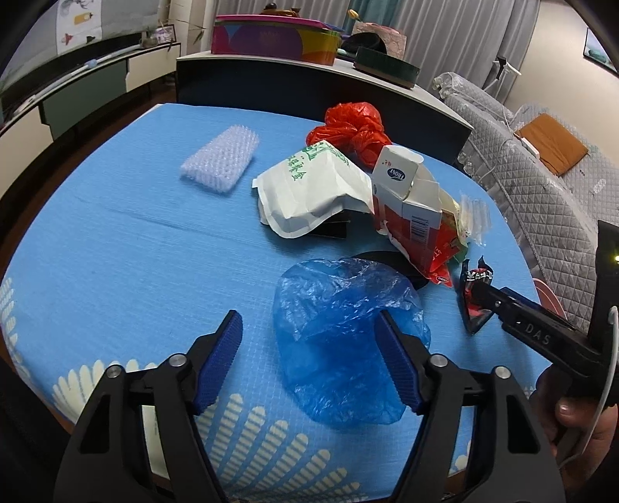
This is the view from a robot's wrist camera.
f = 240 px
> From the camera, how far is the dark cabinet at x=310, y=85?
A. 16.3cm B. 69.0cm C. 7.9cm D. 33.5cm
D.
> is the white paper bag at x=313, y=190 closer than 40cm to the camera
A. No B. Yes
B.
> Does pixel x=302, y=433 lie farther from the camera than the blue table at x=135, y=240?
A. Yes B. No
B.
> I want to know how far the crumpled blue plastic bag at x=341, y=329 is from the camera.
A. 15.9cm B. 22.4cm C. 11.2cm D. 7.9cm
C.
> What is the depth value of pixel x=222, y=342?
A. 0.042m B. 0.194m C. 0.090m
C.
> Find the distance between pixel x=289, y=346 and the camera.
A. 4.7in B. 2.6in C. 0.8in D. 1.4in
A.
